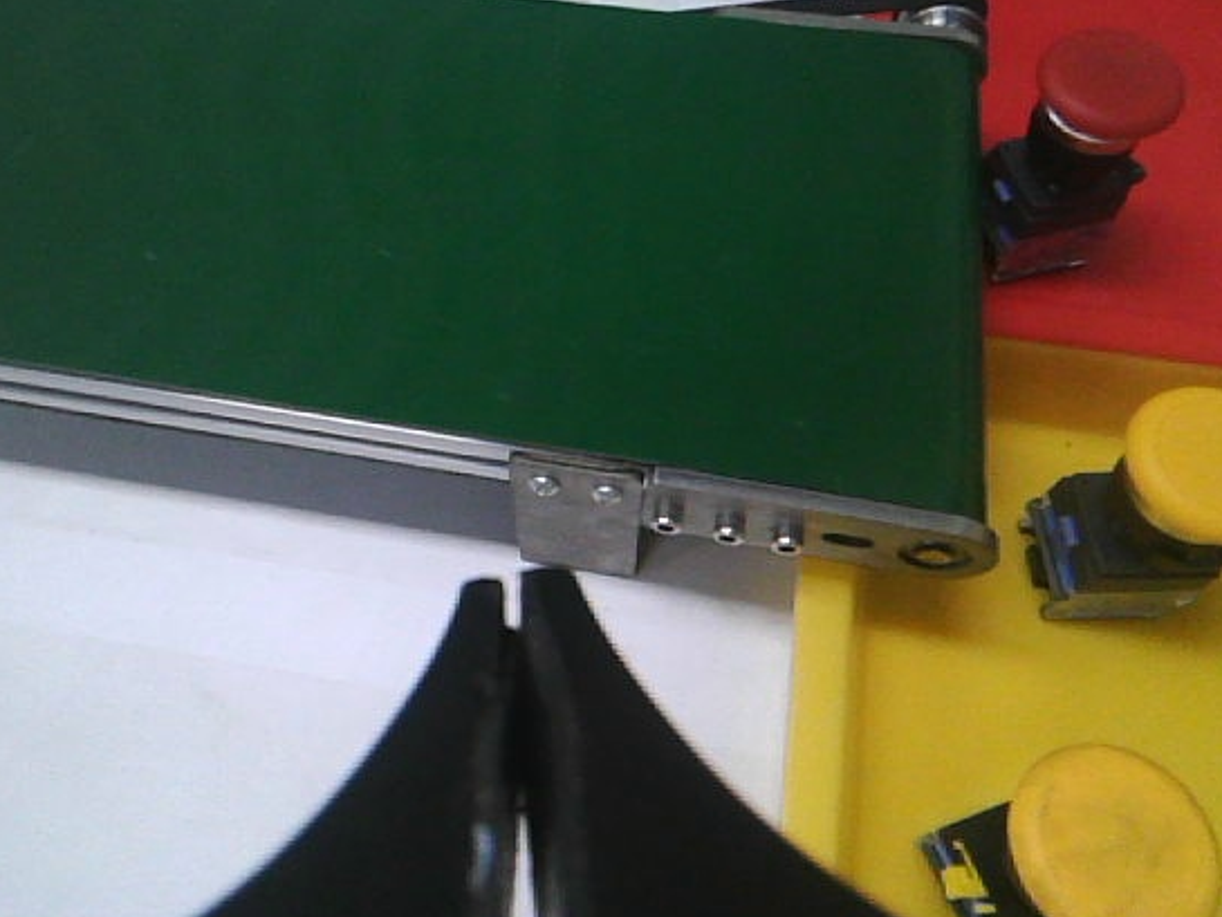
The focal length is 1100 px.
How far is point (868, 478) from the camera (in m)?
0.257
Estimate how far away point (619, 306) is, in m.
0.284
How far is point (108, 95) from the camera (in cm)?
32.8
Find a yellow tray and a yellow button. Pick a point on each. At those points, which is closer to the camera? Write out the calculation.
Yellow tray: pixel (936, 687), depth ≈ 30.0 cm
Yellow button: pixel (1111, 839), depth ≈ 21.0 cm
Compare the depths: 21.0 < 30.0
Closer: yellow button
